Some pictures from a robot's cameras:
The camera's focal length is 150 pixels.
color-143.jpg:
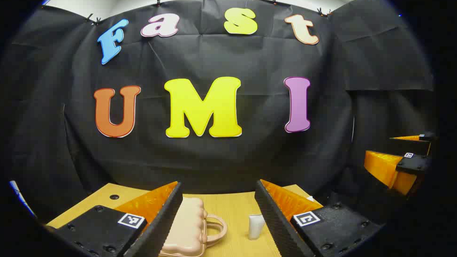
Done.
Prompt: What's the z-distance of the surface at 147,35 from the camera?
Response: Roughly 567 millimetres.

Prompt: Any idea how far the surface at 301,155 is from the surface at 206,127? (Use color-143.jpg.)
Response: About 515 millimetres, straight-line.

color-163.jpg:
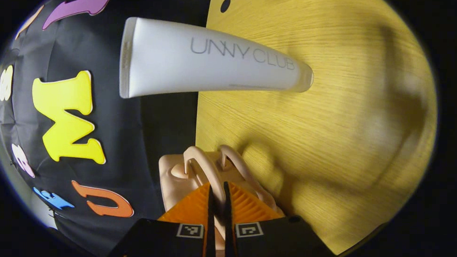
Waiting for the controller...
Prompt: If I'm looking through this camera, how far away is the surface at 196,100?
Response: 445 millimetres from the camera.

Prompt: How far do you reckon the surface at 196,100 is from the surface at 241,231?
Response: The distance is about 430 millimetres.

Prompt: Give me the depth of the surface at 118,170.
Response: That's 424 millimetres.

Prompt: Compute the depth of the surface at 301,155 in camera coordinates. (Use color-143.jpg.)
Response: Its depth is about 699 millimetres.

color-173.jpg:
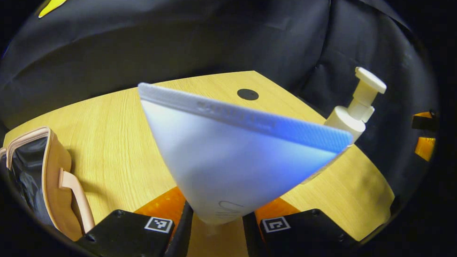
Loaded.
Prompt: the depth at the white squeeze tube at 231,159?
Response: About 53 millimetres.

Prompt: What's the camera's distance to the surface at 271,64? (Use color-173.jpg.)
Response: 467 millimetres or so.

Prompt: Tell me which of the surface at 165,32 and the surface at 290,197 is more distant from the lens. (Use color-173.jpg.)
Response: The surface at 165,32.

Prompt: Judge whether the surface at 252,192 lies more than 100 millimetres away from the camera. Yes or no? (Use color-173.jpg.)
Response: No.

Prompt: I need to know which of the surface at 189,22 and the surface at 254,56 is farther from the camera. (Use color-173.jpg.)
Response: The surface at 254,56 is further away.

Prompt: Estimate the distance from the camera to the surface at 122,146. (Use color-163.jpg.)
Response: Looks like 399 millimetres.

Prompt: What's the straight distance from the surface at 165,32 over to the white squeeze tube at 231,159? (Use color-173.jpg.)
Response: About 349 millimetres apart.

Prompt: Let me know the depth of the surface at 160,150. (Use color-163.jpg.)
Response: The depth is 460 millimetres.

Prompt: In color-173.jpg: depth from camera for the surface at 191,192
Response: The depth is 76 millimetres.

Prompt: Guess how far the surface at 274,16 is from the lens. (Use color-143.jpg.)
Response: Close to 627 millimetres.

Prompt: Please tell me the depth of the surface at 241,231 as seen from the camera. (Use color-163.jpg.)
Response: It's roughly 62 millimetres from the lens.

